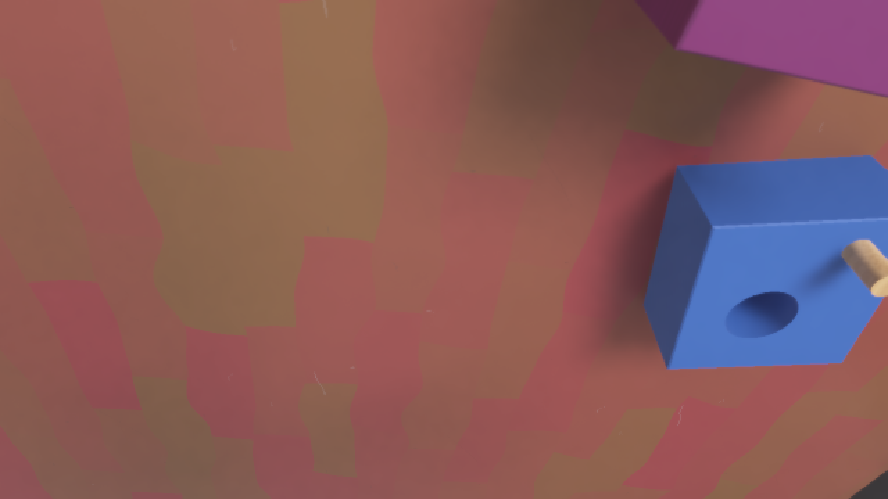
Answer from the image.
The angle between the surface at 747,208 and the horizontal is 90°.
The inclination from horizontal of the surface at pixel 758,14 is 0°.
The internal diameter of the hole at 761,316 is 2.2 centimeters.
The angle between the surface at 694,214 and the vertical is 0°.
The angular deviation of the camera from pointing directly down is 41°.
